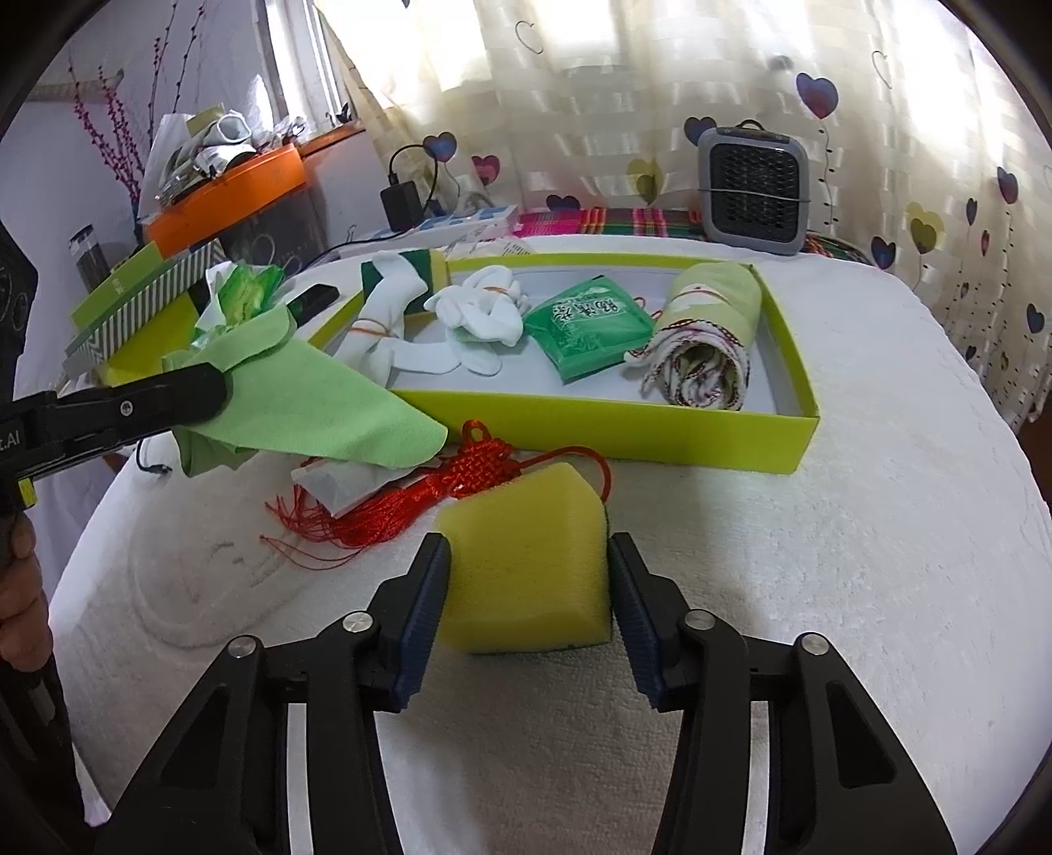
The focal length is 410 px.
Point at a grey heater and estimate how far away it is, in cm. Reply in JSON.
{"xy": [754, 173], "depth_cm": 27.0}
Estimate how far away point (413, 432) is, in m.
0.14
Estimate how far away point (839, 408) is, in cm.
15.9
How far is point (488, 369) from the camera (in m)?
0.21
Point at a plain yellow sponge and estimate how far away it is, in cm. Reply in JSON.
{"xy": [527, 577], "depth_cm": 9.8}
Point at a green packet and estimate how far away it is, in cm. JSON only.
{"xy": [586, 327], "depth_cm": 19.5}
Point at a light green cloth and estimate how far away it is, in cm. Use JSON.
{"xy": [294, 399], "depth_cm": 11.7}
